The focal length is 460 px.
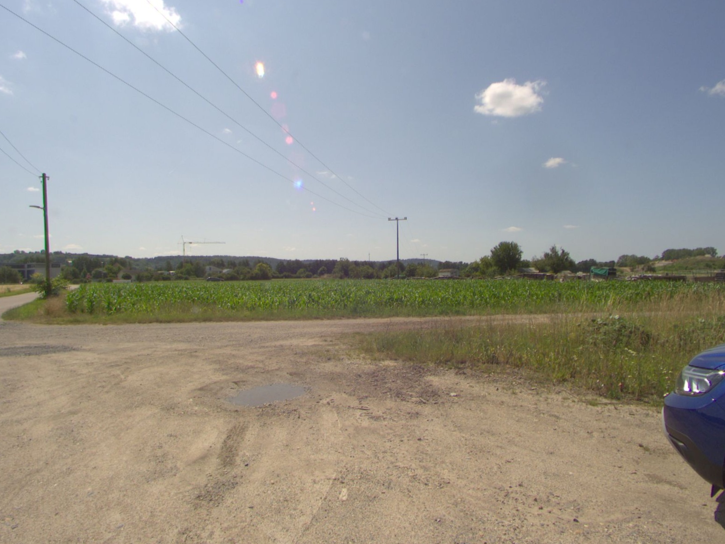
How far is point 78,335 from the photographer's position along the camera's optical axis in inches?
459

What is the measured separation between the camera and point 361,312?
1613cm

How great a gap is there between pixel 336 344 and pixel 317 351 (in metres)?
1.21

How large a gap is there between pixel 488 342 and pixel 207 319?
9.65m

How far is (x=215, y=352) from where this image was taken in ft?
29.6

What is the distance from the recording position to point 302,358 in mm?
8497

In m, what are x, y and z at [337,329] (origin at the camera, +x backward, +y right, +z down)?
(-12.97, -0.73, 1.59)

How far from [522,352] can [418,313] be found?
8587mm

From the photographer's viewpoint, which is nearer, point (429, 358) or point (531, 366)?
point (531, 366)

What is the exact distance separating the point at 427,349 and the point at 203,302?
1348 centimetres

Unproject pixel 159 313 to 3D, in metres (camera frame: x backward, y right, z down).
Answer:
(-15.88, -7.28, 1.42)

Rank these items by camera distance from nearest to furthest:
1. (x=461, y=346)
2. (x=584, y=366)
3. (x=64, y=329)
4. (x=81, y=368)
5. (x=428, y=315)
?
(x=584, y=366)
(x=81, y=368)
(x=461, y=346)
(x=64, y=329)
(x=428, y=315)

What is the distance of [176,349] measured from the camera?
30.4 feet

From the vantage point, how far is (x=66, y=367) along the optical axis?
7.45 m

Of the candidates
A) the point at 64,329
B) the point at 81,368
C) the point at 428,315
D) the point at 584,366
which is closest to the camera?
the point at 584,366

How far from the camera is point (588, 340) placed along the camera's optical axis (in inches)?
327

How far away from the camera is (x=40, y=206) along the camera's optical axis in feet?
97.1

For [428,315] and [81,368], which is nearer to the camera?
[81,368]

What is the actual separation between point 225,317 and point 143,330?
9.19 feet

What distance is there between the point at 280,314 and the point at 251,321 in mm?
1237

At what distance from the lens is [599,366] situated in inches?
267

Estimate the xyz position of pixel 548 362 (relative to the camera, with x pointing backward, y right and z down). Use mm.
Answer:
(-6927, 2750, 1300)

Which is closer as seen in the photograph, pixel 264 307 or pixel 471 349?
pixel 471 349
